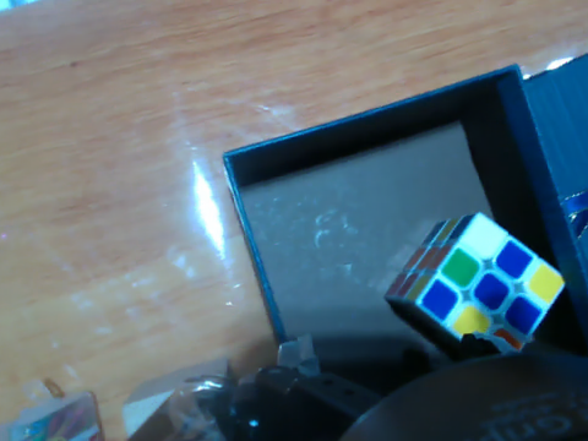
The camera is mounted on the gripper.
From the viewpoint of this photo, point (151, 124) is three hundred eighteen millimetres away.
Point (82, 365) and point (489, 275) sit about two hundred nineteen millimetres from each other.
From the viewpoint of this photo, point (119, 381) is three hundred four millimetres away.
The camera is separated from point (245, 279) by three hundred fifteen millimetres.
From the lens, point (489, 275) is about two hundred sixty-seven millimetres away.
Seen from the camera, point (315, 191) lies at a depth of three hundred twenty-one millimetres.
